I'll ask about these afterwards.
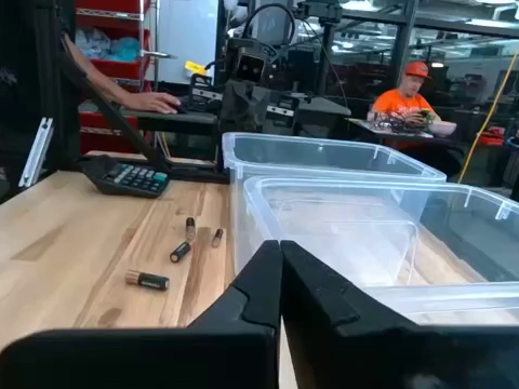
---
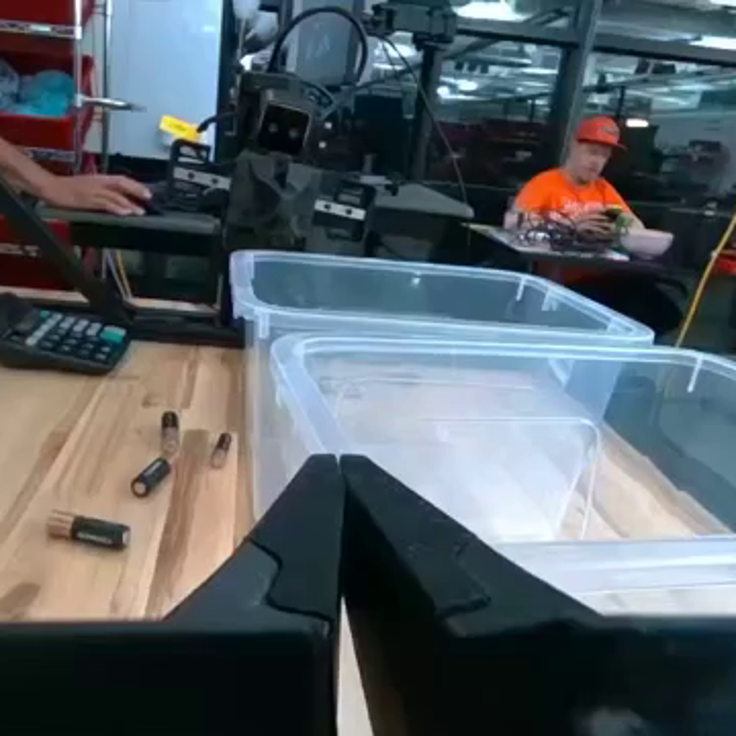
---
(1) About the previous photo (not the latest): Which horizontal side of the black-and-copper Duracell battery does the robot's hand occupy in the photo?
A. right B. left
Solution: A
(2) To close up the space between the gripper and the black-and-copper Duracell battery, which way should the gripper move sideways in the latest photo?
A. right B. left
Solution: B
